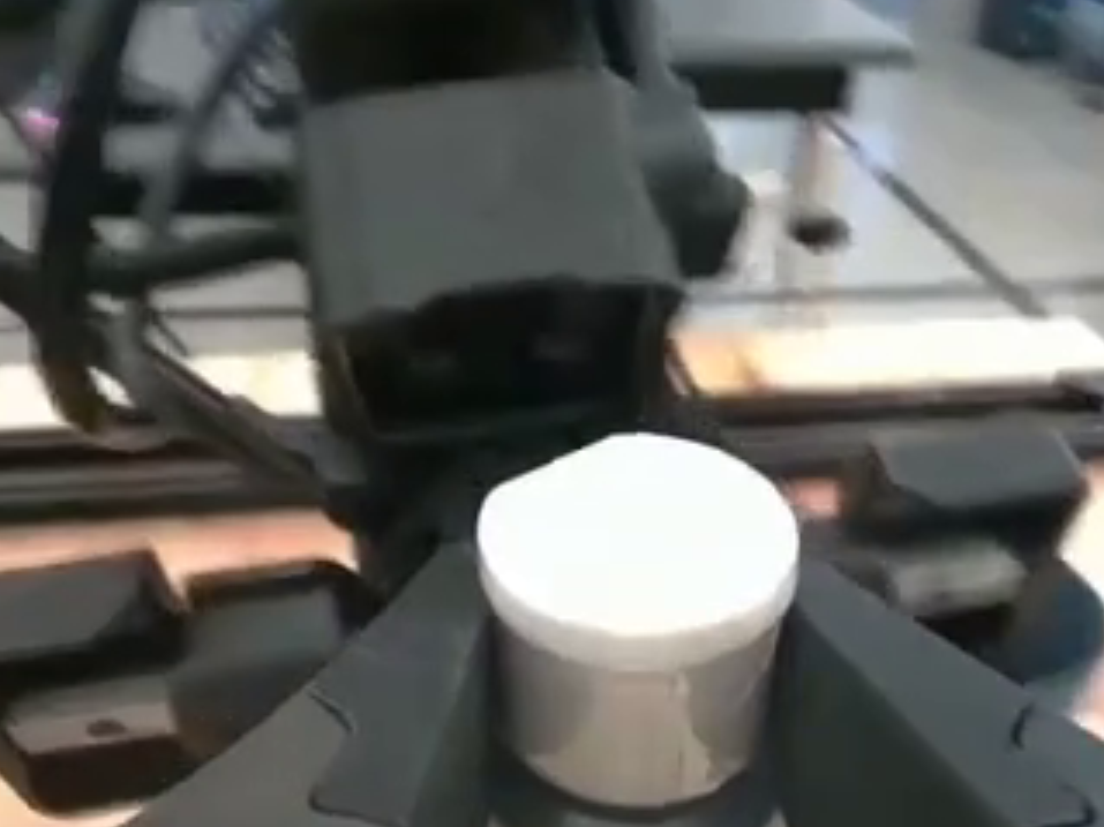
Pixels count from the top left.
(1) Ignore everything else; how wide is the white cap near (641, 534)? Reply in plain English.
Solution: The span of the white cap near (641, 534) from edge to edge is 22 millimeters.
(2) What is the distance between the camera and the white cap near (641, 534)? Reply in plain English.
Solution: The white cap near (641, 534) has a depth from the camera of 95 millimeters.
(3) What is the length of the white cap near (641, 534) at its widest or tallest, whichever is longer? Reply in plain English.
Solution: The physical length of the white cap near (641, 534) comes to roughly 33 millimeters.
